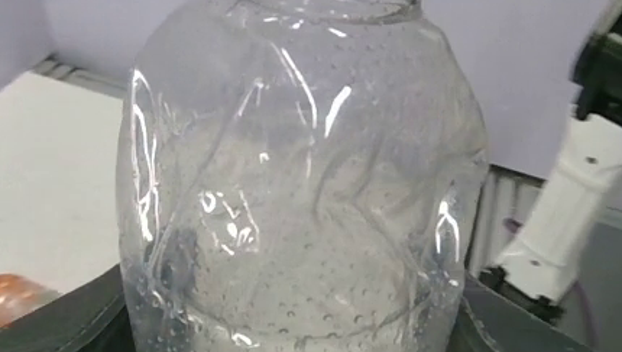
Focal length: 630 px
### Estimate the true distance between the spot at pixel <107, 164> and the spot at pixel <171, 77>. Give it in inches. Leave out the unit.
32.5

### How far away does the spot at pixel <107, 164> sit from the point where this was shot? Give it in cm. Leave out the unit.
86.3

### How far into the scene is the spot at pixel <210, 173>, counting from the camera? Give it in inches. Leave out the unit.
3.0

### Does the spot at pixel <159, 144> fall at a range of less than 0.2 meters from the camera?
yes

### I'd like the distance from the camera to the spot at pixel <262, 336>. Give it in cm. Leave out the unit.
7.8

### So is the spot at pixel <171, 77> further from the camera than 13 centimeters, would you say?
no

